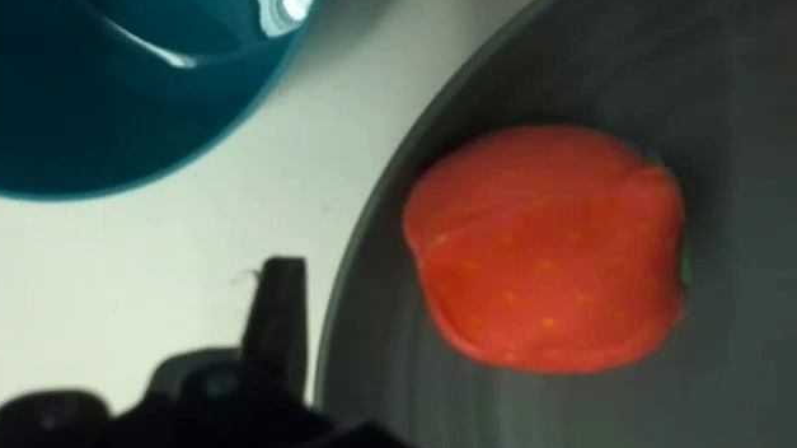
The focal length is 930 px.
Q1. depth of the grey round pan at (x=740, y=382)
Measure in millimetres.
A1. 214mm

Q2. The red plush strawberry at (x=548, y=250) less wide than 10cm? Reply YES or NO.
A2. YES

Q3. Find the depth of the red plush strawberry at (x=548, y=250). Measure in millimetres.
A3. 166mm

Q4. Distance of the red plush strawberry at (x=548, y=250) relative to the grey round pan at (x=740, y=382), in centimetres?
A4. 8.0cm

